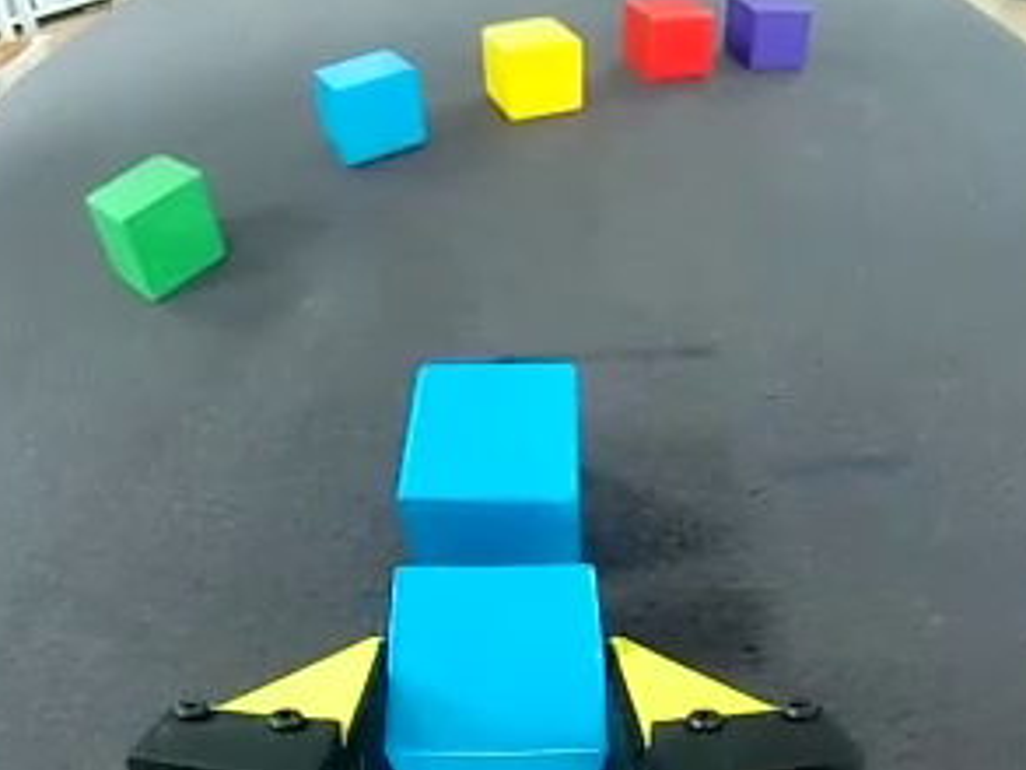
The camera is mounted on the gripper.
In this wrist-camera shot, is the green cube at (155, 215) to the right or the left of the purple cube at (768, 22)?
left

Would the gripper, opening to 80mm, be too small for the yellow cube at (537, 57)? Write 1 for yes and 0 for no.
0

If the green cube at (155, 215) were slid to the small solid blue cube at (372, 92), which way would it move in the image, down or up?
up

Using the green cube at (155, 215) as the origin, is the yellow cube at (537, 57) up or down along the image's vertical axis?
up

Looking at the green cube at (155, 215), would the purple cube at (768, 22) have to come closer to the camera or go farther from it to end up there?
closer

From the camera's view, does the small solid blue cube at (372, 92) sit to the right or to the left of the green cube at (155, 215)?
right

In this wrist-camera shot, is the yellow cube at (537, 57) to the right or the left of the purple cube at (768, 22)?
left

